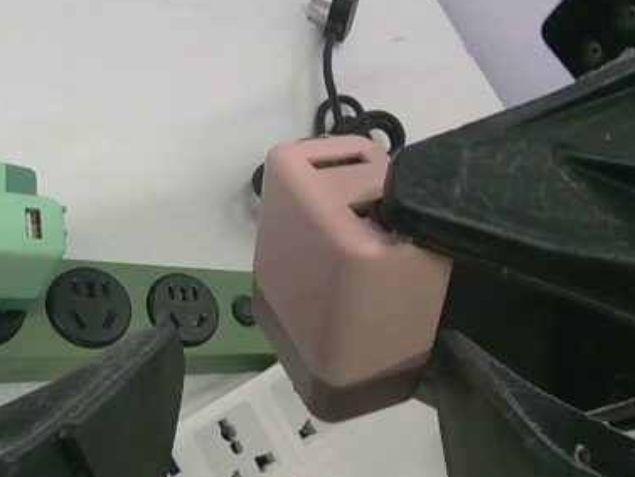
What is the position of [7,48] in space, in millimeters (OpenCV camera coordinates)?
(-164, -100, 352)

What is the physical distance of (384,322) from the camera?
11.9cm

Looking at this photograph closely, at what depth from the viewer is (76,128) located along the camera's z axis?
0.355 m

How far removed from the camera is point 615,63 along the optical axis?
13.2 centimetres

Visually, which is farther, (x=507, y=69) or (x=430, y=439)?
(x=507, y=69)

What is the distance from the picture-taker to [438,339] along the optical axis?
13.8 centimetres

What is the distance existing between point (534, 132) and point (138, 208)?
274 millimetres

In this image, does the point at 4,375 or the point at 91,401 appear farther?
the point at 4,375

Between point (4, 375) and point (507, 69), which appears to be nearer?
point (4, 375)

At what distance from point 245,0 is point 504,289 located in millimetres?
387

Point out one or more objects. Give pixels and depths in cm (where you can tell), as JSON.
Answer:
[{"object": "green power strip", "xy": [117, 331]}, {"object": "white power strip", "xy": [243, 445], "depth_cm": 29.3}]

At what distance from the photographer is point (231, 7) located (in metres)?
0.491

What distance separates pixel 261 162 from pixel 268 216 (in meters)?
0.306

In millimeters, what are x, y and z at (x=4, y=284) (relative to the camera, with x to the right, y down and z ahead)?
(-111, 16, 234)

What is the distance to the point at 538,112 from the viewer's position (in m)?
0.119

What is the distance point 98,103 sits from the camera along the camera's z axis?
372mm

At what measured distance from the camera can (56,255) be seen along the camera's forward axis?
0.752 feet

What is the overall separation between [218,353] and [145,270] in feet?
0.168
